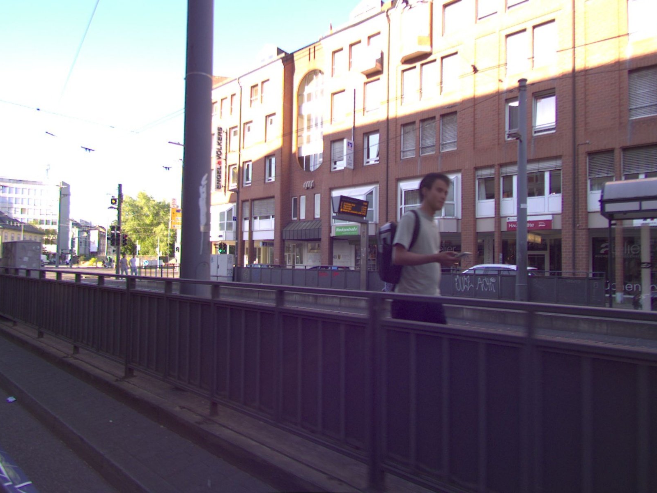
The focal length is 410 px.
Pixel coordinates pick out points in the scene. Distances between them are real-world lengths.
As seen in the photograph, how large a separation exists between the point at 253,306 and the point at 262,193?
20921 millimetres

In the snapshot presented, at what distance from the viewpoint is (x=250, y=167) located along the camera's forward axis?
35801 mm

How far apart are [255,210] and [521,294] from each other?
25235 mm

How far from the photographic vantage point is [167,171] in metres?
17.3

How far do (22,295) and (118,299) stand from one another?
898 cm

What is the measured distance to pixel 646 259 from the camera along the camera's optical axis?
10.1 metres

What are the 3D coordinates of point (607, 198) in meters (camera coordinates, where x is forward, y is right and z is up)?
(18.46, 12.22, 2.07)

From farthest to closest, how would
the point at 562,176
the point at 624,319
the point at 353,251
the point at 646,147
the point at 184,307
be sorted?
the point at 353,251 > the point at 562,176 > the point at 646,147 > the point at 184,307 > the point at 624,319

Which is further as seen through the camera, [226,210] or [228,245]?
[228,245]

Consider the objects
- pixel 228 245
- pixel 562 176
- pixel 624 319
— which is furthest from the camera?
pixel 228 245

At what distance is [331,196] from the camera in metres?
14.0

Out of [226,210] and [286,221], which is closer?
[286,221]

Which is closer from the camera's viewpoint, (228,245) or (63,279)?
(63,279)

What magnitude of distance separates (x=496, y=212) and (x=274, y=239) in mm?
16704

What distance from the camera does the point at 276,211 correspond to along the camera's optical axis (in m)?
31.5

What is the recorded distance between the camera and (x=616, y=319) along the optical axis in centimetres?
862

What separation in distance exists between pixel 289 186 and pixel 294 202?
1.40 metres

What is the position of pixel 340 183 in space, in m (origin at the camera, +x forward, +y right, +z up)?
(27.57, 0.77, 4.14)

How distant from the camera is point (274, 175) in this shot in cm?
3239

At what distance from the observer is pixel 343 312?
1202 centimetres

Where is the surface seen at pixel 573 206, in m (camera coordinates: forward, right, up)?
(19.02, 11.11, 1.78)

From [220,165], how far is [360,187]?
1487cm

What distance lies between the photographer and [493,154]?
21.3 meters
